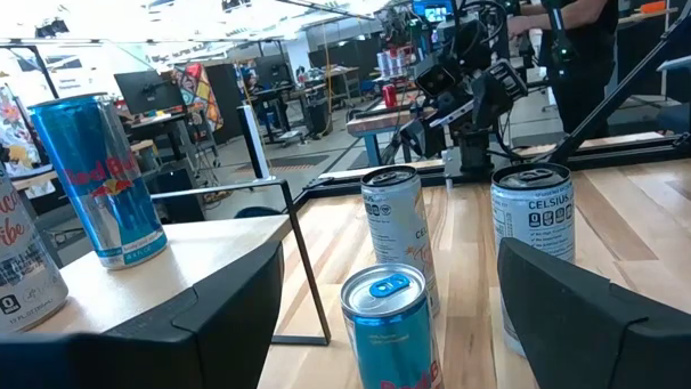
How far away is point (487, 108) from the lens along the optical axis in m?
0.470

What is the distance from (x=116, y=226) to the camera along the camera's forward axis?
0.294m

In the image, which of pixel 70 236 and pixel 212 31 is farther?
pixel 212 31

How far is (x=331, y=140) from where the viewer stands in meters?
5.200

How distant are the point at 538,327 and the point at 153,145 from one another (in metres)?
4.115

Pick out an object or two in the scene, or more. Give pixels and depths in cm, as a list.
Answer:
- blue Red Bull can [389,330]: 20.2 cm

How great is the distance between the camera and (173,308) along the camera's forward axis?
6.7cm

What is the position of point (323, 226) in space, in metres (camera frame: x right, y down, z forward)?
(-0.041, 0.059, 0.684)

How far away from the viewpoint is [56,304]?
0.258 meters

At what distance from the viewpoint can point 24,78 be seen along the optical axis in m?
3.890

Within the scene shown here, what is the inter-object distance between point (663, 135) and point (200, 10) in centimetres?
541.6

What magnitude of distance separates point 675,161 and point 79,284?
84.1cm

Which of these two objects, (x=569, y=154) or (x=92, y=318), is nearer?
(x=92, y=318)

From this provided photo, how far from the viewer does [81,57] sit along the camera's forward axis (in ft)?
14.809

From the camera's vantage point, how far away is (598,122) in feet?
2.150

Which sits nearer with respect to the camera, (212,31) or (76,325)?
(76,325)

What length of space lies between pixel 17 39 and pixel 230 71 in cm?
232.0

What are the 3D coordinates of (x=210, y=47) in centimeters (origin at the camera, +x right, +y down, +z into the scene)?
(-184.1, -200.7, 506.8)
